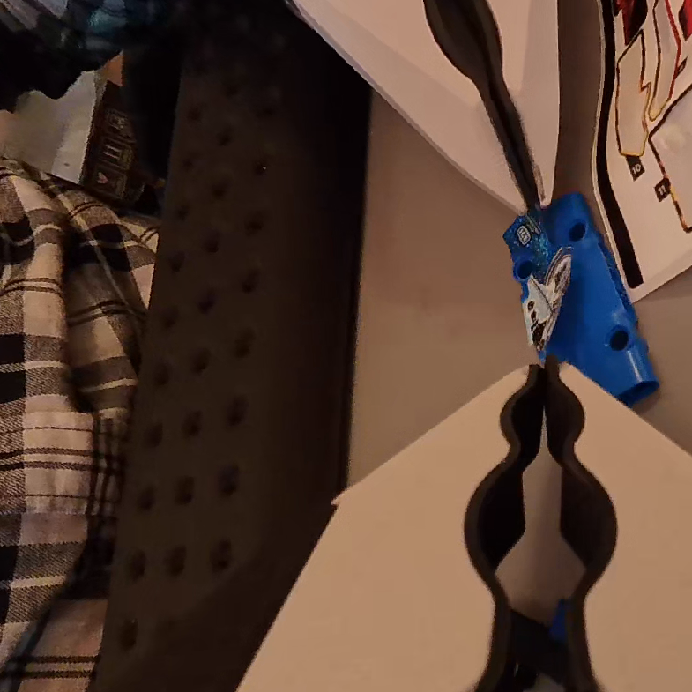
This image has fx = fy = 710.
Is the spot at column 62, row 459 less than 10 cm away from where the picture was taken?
no
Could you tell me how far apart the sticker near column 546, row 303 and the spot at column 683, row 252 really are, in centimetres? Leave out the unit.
3.3
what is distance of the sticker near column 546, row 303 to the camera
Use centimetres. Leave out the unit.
16.4
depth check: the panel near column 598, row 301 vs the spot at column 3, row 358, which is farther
spot at column 3, row 358
